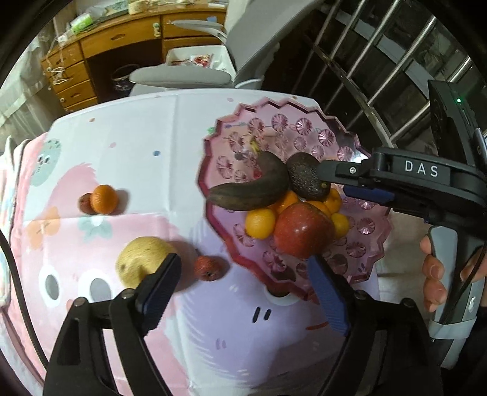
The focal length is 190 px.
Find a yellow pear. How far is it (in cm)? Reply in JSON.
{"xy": [142, 256], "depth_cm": 15.8}
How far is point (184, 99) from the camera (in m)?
0.31
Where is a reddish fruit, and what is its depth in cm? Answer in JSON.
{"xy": [303, 231], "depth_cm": 16.9}
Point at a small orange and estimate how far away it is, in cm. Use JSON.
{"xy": [103, 199], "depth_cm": 19.3}
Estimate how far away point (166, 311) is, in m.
0.19
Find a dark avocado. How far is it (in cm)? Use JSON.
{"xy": [305, 182], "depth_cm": 22.2}
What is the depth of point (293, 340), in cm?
20.3
